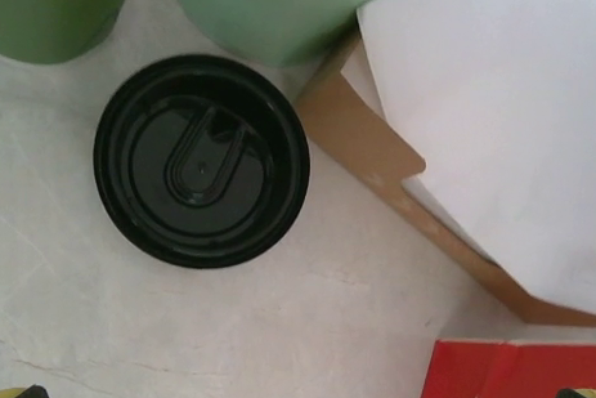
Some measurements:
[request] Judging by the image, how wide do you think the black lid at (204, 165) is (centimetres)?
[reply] approx. 8.9 centimetres
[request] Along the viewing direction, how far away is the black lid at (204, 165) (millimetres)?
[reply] approx. 227 millimetres
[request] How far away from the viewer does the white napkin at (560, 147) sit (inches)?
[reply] approx. 11.2 inches
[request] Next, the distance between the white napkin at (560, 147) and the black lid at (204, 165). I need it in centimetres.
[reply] approx. 20.1 centimetres
